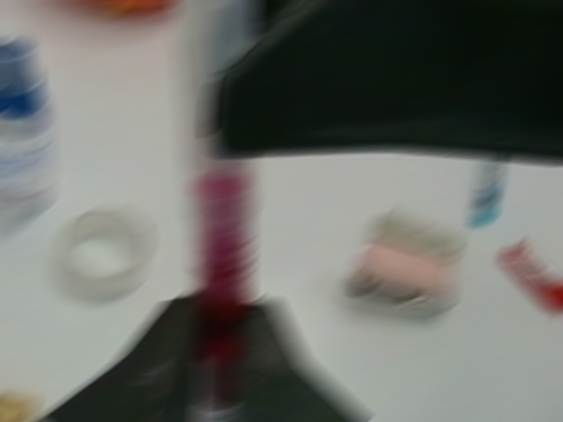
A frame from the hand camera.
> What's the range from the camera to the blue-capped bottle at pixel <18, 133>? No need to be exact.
roughly 16 inches
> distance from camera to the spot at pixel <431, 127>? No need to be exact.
roughly 5 inches
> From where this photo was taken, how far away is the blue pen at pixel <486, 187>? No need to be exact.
roughly 22 inches
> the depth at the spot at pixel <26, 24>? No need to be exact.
roughly 22 inches
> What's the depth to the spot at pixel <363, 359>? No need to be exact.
roughly 18 inches
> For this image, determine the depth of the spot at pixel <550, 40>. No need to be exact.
roughly 4 inches
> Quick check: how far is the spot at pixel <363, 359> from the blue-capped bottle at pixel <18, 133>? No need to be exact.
roughly 9 inches
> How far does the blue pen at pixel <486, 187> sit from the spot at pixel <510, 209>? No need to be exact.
roughly 1 inch
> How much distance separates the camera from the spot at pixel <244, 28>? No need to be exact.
roughly 4 inches
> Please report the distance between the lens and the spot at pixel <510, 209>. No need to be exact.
roughly 22 inches
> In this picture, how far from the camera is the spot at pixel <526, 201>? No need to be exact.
roughly 22 inches
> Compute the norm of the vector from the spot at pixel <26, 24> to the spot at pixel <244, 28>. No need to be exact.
roughly 19 inches
